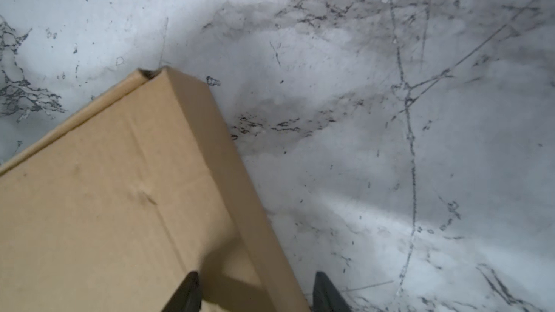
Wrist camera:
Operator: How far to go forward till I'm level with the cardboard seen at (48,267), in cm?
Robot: The cardboard seen at (48,267): 1.8 cm.
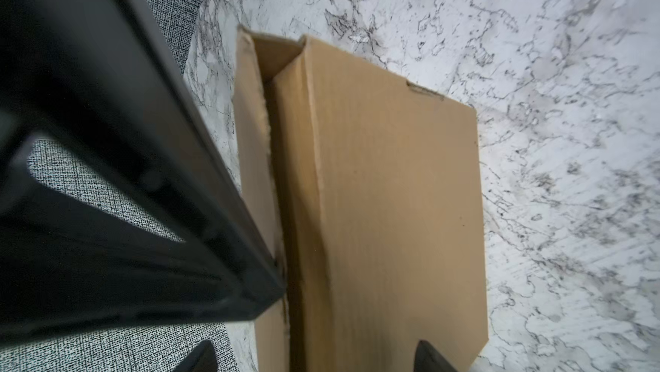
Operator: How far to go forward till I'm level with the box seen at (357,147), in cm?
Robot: The box seen at (357,147): 2.9 cm.
